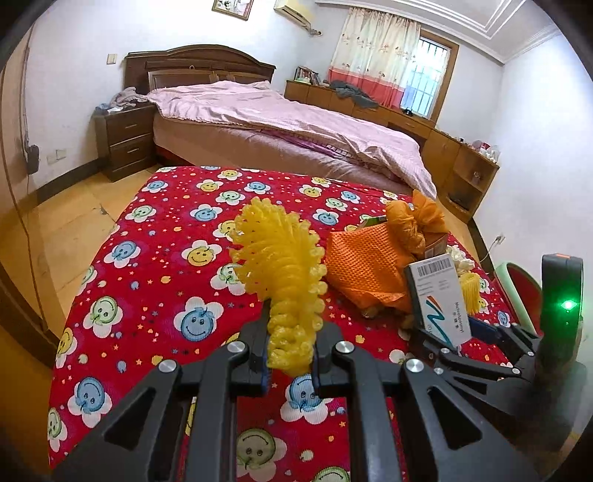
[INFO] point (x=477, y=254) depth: 162.3 centimeters
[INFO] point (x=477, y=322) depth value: 16.7 centimeters
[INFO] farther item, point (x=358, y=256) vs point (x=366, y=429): Point (x=358, y=256)
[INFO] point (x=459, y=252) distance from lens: 26.2 centimeters
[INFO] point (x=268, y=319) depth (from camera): 9.4 centimeters
